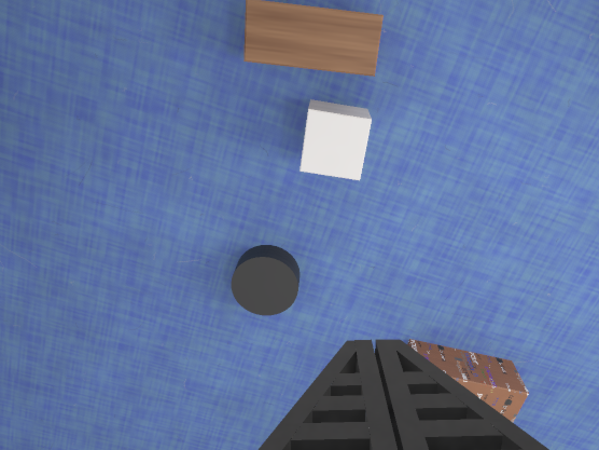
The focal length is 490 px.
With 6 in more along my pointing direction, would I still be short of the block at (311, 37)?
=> yes
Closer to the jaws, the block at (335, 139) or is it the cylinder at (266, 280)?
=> The block is closer.
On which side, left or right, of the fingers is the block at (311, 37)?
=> I'd say left.
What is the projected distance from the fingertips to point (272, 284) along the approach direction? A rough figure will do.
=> Still 12 in.
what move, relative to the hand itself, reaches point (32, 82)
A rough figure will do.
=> You'd move 9 in left, 1 in up and 13 in forward.
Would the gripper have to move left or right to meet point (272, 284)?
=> My answer: left.
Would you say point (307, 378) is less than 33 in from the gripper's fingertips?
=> yes
